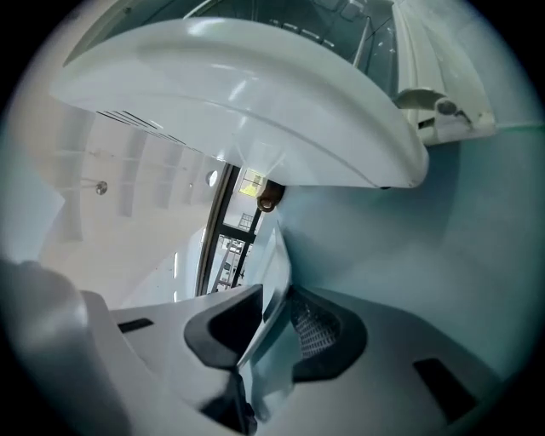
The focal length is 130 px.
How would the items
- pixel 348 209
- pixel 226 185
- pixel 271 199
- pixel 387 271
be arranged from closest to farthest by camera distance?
pixel 387 271
pixel 348 209
pixel 271 199
pixel 226 185

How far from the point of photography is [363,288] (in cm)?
7.0

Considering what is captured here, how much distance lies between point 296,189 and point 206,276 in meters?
0.770

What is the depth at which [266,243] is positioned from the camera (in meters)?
0.359

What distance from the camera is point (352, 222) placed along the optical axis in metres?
0.100

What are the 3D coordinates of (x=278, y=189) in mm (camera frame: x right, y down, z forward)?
(10, -90, 354)

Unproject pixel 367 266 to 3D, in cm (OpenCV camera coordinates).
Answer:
(6.3, 3.1, 7.3)

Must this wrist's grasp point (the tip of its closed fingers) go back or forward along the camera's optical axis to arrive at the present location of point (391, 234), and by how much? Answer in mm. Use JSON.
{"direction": "back", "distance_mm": 42}

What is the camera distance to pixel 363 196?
0.096m

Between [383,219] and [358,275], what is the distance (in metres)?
0.043

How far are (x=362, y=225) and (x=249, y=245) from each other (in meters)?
0.686

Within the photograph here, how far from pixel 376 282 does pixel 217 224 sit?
2.269 feet

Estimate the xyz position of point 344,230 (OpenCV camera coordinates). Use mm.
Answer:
(62, 8, 107)

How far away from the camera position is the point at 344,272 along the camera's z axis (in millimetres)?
91

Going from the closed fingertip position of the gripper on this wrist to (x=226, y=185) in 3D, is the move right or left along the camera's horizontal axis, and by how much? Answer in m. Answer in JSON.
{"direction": "left", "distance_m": 0.227}

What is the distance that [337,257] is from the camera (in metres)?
0.103

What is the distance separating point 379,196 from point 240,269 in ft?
2.631

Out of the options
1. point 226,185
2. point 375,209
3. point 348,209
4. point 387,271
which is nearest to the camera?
point 387,271

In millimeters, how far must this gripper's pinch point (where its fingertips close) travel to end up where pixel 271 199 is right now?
273

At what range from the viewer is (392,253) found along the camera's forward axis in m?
0.060

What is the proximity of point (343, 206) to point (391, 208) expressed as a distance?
50 mm

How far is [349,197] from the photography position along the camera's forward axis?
0.369 ft

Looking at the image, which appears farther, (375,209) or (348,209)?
(348,209)

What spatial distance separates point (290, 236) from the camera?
0.219m

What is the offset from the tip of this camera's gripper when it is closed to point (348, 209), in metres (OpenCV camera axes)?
(0.075, -0.064, 0.003)

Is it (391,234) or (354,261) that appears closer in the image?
(391,234)
